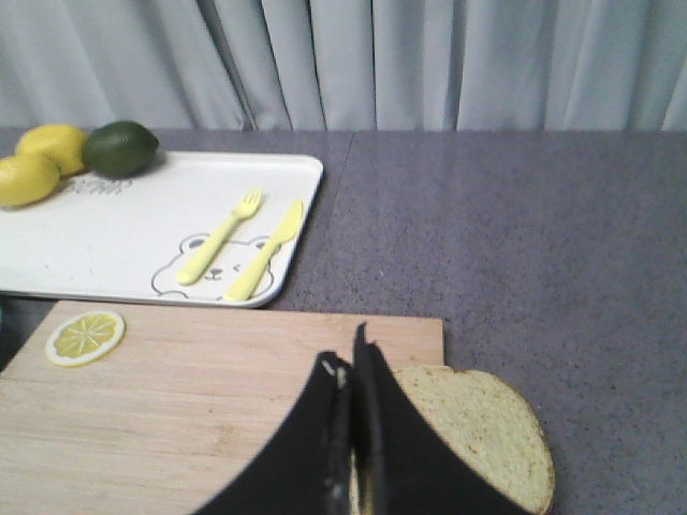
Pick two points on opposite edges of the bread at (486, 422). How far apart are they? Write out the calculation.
Physical size ≈ 10.3 cm
Edge pixels: (429, 366), (553, 489)
Size in the image = sqrt((553 - 429)^2 + (489 - 366)^2) = 175 px
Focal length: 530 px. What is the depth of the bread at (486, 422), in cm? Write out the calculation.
Distance = focal length * physical size / size in the image = 530 * 10.3 / 175 = 31.2 cm
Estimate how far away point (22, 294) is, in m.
0.486
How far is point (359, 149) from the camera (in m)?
0.688
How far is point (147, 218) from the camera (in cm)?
58.0
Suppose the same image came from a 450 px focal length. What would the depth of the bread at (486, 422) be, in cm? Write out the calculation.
Distance = focal length * physical size / size in the image = 450 * 10.3 / 175 = 26.5 cm
